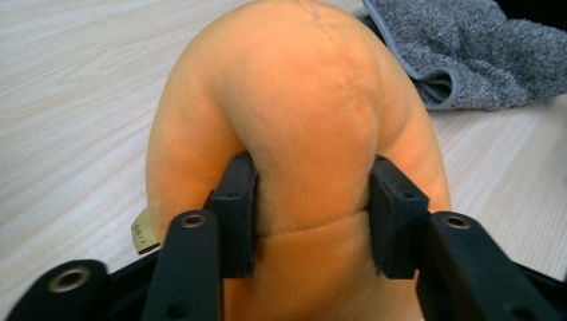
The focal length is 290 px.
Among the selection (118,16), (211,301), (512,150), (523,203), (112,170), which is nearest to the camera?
(211,301)

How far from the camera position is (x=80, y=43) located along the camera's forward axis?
21.1 cm

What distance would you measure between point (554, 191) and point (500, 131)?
5.3 cm

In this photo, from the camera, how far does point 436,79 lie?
0.211 m

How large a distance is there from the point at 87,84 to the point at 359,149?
0.190m

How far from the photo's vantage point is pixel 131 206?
151 millimetres

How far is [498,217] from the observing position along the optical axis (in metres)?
0.178

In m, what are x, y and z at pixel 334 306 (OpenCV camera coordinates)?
(0.016, 0.044, 0.086)

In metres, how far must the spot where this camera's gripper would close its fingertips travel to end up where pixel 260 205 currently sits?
0.032

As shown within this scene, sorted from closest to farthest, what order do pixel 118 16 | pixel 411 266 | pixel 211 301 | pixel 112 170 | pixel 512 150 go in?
pixel 211 301 < pixel 411 266 < pixel 112 170 < pixel 512 150 < pixel 118 16

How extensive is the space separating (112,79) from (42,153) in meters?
0.065

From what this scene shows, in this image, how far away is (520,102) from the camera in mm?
225

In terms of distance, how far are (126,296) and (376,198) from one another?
6.8 cm

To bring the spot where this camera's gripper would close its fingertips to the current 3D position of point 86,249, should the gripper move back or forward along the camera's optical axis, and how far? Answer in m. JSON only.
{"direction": "forward", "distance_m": 0.025}

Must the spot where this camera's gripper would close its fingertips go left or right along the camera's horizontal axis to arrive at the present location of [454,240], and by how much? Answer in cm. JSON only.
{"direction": "right", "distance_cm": 2.7}

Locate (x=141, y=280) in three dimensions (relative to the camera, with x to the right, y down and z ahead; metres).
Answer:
(-0.032, 0.027, 0.065)

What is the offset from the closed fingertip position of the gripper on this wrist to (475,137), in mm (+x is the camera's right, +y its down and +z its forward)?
(132, -23, 100)

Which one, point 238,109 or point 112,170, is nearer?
point 238,109

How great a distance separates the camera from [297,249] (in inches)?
3.28

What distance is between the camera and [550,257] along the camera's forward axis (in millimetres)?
168

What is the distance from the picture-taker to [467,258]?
5.7 centimetres

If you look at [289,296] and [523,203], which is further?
[523,203]

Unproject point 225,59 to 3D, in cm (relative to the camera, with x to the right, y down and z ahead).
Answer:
(-1.7, -3.1, 8.9)

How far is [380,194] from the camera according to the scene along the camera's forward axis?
8.1cm

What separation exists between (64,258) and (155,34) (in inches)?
6.78

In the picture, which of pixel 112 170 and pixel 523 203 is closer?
pixel 112 170

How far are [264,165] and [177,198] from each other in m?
0.037
